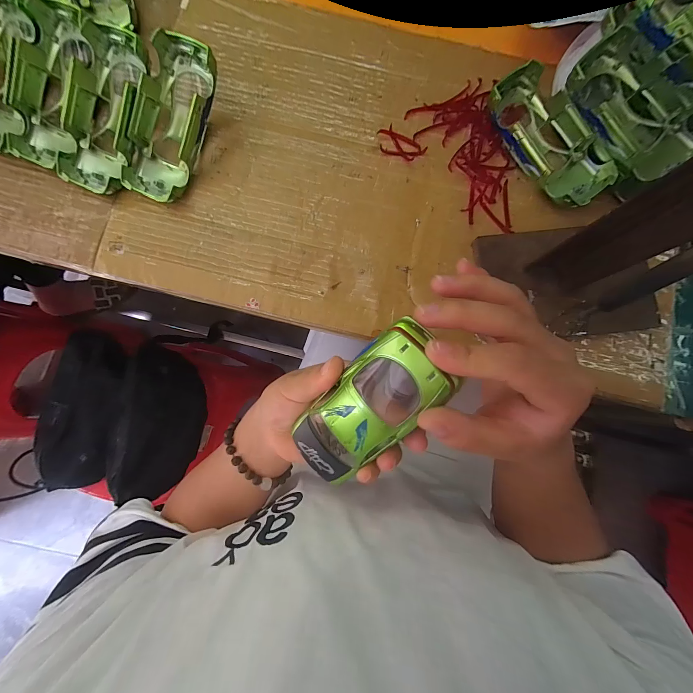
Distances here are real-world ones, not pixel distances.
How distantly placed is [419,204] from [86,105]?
1.026 ft

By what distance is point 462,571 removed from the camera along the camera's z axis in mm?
196

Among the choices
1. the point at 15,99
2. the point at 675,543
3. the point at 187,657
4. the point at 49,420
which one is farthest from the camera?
the point at 675,543

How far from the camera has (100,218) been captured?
282 millimetres

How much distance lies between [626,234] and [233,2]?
0.419m

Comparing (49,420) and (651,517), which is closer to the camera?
(49,420)

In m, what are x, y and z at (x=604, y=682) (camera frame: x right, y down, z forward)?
(0.137, 0.179, 0.163)

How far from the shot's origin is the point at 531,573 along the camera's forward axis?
22.3 cm

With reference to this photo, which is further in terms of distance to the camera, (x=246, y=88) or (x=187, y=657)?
(x=246, y=88)

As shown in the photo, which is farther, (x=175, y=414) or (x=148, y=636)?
(x=175, y=414)

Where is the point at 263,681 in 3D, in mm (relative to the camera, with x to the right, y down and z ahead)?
(-39, 156, 143)

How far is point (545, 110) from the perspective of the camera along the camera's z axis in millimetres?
285

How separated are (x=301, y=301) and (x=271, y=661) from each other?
23.4cm

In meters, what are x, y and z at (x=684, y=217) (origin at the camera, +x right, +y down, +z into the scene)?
(0.188, -0.071, 0.170)

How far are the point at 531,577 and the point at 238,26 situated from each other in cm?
54.8

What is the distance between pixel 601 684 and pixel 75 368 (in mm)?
720

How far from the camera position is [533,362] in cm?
13.6

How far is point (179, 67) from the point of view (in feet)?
0.897

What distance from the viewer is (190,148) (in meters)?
0.269

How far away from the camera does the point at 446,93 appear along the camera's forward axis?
30.2 centimetres

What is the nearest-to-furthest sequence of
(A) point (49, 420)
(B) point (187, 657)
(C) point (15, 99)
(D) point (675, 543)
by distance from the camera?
(B) point (187, 657), (C) point (15, 99), (A) point (49, 420), (D) point (675, 543)

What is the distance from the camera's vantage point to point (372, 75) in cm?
30.3

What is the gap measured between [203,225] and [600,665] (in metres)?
0.416
